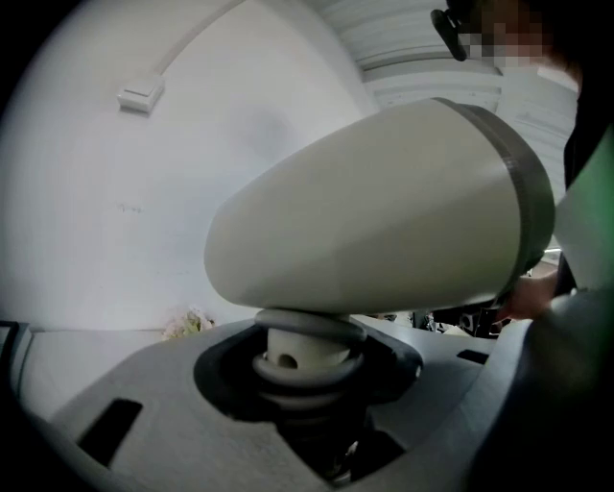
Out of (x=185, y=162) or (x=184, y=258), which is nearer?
(x=185, y=162)

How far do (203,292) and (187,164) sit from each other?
14.29 inches

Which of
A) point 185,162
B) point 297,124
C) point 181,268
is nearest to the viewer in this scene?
point 185,162

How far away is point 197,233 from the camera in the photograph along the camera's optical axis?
338 mm

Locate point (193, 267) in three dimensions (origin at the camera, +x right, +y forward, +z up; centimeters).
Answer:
(-32.3, 34.4, -6.4)

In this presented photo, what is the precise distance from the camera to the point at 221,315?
42.6cm

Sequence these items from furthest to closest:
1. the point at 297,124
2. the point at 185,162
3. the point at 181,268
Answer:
1. the point at 297,124
2. the point at 181,268
3. the point at 185,162

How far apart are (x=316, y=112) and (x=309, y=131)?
0.124 meters

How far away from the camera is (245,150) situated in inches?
14.93

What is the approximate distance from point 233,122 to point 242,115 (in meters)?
0.041

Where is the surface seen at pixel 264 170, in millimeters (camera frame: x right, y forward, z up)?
(-147, 445, 251)

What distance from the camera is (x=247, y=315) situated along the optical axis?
1.659 ft

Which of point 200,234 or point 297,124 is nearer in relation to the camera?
point 200,234

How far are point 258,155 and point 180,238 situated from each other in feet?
1.124

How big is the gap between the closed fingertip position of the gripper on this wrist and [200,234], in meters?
0.392

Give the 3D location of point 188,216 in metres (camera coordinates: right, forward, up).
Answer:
(-0.312, 0.312, 0.074)

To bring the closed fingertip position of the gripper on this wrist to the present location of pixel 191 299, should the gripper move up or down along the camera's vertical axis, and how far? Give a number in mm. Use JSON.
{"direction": "down", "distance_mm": 108}

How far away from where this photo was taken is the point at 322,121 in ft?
1.919

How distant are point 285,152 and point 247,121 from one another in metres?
0.175

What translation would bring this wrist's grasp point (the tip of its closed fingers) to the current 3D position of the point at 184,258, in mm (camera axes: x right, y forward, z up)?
(-341, 212, 16)

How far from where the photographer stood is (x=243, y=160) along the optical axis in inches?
15.16

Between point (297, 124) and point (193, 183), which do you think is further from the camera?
point (297, 124)

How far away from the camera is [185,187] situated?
0.289 metres

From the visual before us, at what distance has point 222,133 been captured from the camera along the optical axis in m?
0.314

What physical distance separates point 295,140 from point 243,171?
10.56 inches

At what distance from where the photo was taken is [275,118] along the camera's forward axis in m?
0.416
